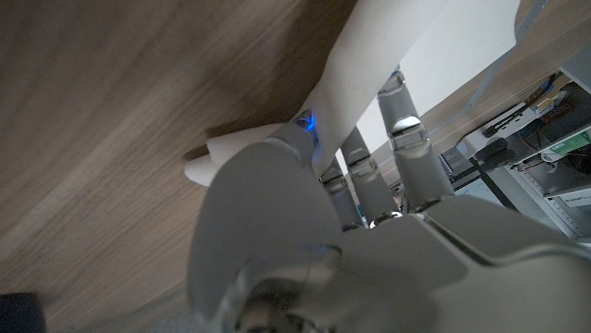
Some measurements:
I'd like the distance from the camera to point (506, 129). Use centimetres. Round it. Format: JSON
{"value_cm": 50}
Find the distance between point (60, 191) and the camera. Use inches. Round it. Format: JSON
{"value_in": 5}
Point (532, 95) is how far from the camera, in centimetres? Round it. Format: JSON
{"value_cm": 47}
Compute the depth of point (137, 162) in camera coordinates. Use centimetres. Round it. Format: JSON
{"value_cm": 13}
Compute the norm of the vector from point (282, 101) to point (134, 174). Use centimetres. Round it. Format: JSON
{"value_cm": 11}
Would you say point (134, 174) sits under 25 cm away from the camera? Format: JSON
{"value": true}
